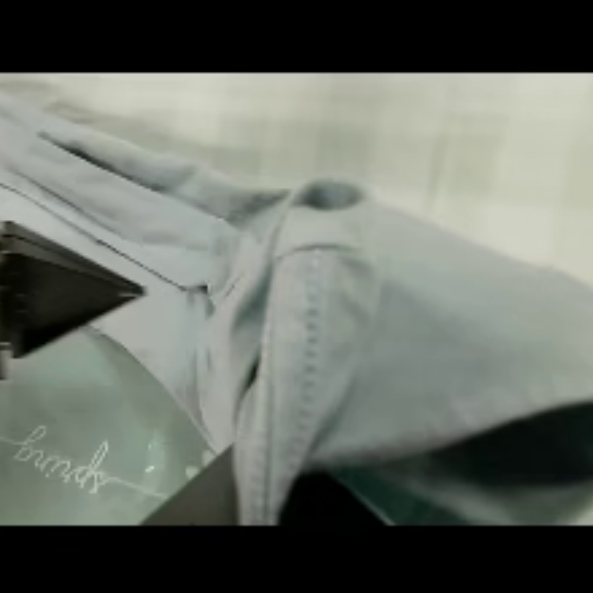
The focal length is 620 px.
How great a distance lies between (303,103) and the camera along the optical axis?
16.82 inches

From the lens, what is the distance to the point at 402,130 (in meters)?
0.403

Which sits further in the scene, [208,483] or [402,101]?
[402,101]

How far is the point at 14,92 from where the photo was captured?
0.524 metres

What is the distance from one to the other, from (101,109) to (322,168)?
0.637ft

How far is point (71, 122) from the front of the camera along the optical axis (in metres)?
0.499

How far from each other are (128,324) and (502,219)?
250 mm

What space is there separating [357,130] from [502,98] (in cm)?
8.8

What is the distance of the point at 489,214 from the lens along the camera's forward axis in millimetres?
383

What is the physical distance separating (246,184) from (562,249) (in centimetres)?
20.5

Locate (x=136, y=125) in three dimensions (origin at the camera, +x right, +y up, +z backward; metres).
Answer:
(-0.123, 0.131, -0.477)

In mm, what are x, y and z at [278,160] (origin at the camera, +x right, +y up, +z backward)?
(-12, 94, -433)

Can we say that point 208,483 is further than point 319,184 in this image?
No

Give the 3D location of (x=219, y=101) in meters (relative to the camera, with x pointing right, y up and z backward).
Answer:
(-0.055, 0.140, -0.451)

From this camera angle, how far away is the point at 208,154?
45.2 centimetres

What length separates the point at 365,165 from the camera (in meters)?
0.411

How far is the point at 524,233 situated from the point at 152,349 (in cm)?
24.3

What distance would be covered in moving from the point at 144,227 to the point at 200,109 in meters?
0.099

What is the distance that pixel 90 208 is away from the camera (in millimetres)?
447

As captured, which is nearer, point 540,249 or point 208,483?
point 208,483

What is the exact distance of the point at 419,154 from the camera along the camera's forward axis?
15.70 inches
